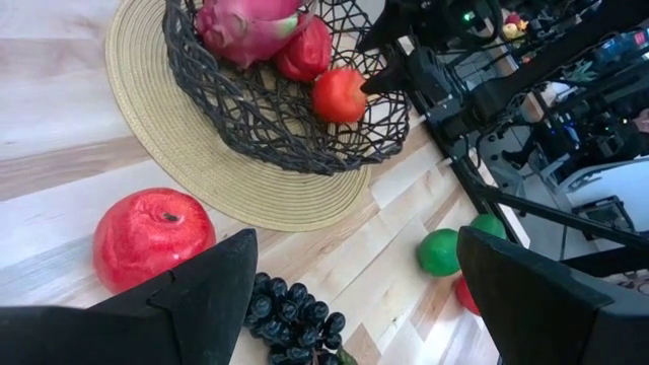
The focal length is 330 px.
Compute the lateral displacement of the red apple @ (152, 238) from the center of the fingertips. I need it in cm. Positive means right.
-12.4
Moving forward 12 centimetres along where it's aimed, does the hand stay short of the red apple @ (152, 238)? Reply YES or NO.
NO
How far forward along the gripper's axis does the pink dragon fruit @ (248, 23) sit relative to the gripper's fingertips in cm?
28.0
left or right to line up w/ the pink dragon fruit @ (248, 23)?
left
